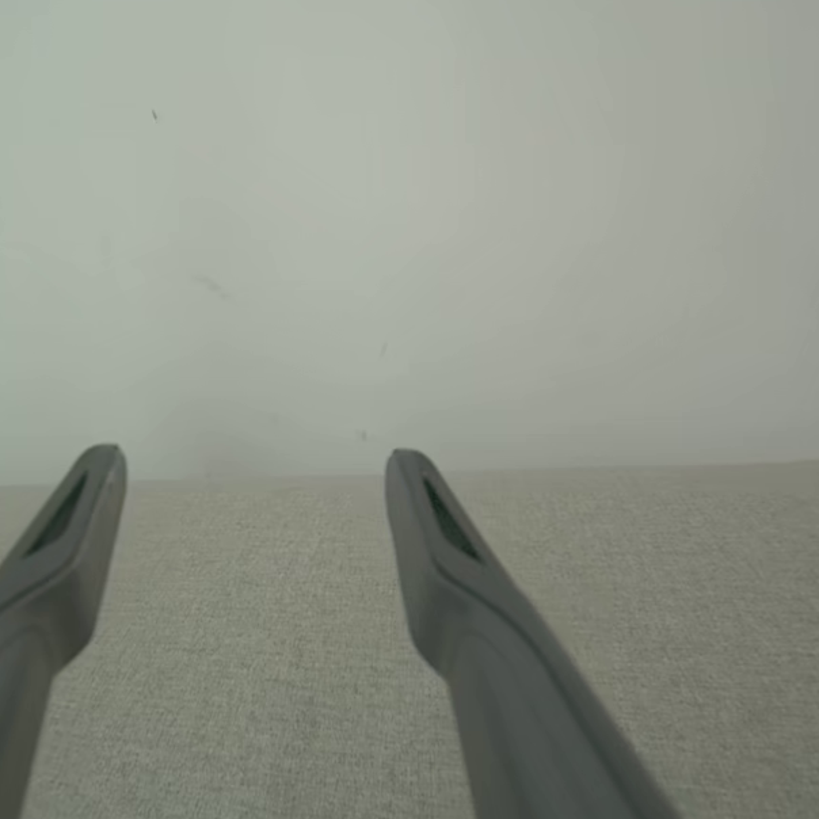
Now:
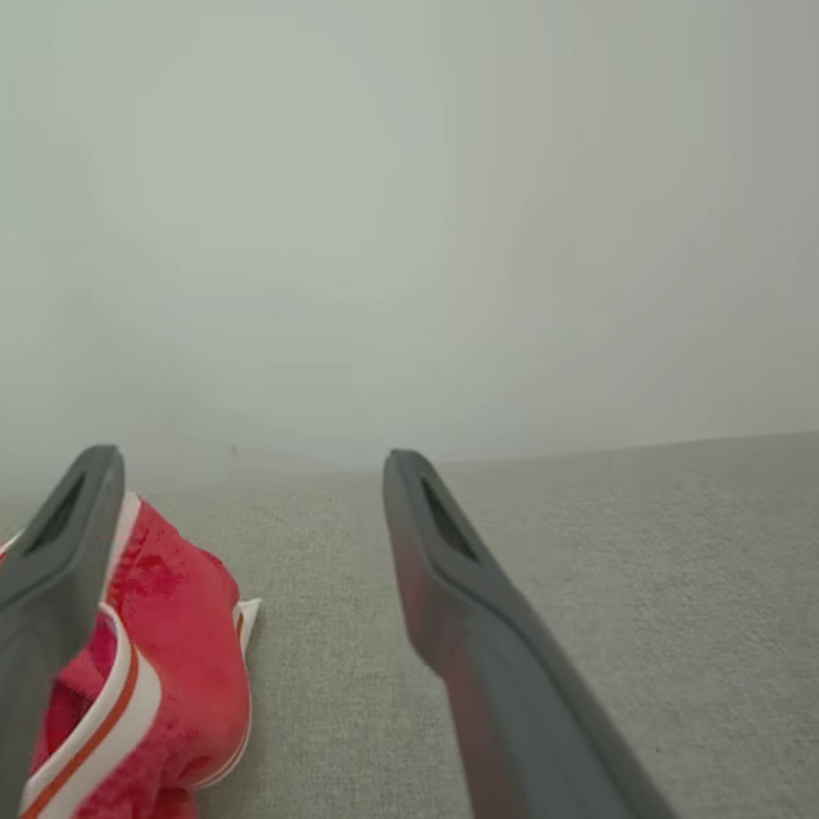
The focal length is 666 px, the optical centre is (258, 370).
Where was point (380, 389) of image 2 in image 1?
[521, 378]
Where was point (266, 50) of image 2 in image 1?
[415, 1]
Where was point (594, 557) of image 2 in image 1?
out of view
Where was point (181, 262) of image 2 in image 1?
[309, 235]
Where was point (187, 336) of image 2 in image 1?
[312, 314]
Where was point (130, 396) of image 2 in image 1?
[250, 375]
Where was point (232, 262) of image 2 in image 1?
[365, 235]
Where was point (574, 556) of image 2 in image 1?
[810, 594]
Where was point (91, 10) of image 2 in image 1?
out of view
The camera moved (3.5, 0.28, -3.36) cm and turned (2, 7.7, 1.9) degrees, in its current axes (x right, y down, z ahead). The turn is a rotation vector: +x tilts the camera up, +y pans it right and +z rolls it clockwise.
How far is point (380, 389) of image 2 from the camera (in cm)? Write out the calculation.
Match in image 1: (521, 378)
Lens distortion: small
Without the rotation = (521, 378) rotated by (-2, -7.7, -1.9) degrees = (423, 394)
Parallax in x = 423 - 380 = 43 px
Pixels from centre = 423 - 258 = 165 px
Depth = (focal length × move right - pixels from centre × move ahead) / parallax = (666 × 3.5 - 165 × (-3.36)) / 43 = (2331 - (-554.4)) / 43 = 2885.4 / 43 = 67.1 cm
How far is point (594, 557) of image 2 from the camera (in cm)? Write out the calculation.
Match in image 1: out of view, so can't triangulate
Depth ≈ 30.6 cm
